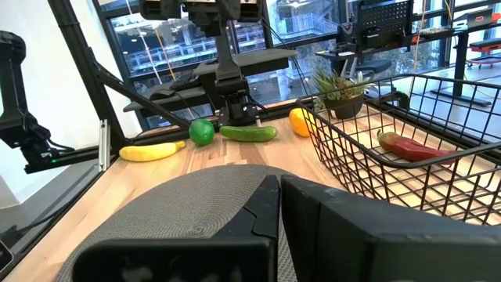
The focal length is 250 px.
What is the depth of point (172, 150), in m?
0.657
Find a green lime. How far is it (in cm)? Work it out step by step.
Position in the image: (200, 131)
Edges: (201, 119), (201, 145)
Apparent size = 145 - 119 = 26 px
True size ≈ 6.8 cm
Depth = focal length × true size / apparent size = 250 × 6.8 / 26 = 65.4 cm
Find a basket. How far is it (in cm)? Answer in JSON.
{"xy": [415, 178], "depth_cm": 37.5}
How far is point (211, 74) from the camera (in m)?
1.099
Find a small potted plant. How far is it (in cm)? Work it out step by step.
Position in the image: (341, 101)
Edges: (339, 118), (343, 78)
Apparent size = √((343 - 339)² + (118 - 78)²) = 40 px
True size ≈ 10.1 cm
Depth = focal length × true size / apparent size = 250 × 10.1 / 40 = 63.1 cm
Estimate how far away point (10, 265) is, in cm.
36.7
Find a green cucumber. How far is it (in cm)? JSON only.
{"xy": [240, 133], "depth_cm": 63.8}
